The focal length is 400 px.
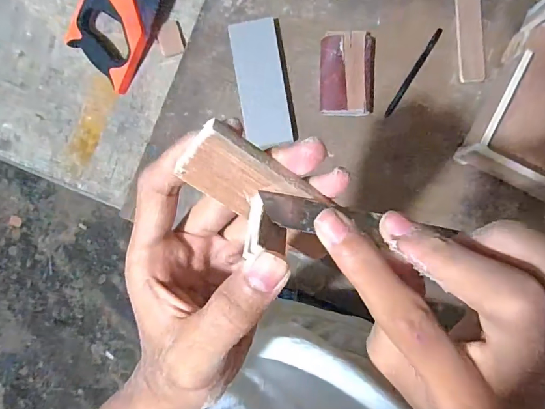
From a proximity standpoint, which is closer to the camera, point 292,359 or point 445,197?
point 292,359

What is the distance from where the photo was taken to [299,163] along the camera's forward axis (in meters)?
0.167

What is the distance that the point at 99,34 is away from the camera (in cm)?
61.0

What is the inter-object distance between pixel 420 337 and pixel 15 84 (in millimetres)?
714

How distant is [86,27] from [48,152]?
0.202 meters

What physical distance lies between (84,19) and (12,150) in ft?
0.767

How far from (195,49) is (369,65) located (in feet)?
0.789

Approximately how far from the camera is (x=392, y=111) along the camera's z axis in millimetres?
545

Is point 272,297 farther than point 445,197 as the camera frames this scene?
No

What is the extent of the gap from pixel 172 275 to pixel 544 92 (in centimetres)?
51.5

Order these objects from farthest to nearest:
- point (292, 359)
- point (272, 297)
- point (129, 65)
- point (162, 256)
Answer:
point (129, 65), point (292, 359), point (162, 256), point (272, 297)

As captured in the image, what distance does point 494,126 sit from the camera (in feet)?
1.455

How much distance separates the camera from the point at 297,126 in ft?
1.810

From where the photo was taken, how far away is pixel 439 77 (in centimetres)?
54.2

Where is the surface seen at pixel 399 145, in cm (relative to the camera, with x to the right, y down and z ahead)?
(17.3, -8.0, 54.5)

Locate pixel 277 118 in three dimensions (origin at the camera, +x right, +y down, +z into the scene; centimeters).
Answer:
(0.6, -11.7, 54.5)

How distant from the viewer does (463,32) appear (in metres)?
0.540

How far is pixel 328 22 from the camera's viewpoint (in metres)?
0.554

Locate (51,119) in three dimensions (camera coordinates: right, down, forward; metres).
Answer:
(-0.347, -0.133, 0.628)

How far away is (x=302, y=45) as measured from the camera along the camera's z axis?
557 mm

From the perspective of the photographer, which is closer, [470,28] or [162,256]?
[162,256]

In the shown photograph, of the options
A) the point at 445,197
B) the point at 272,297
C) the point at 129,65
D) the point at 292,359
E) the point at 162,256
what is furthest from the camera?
the point at 129,65

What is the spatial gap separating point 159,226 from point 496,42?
21.54 inches
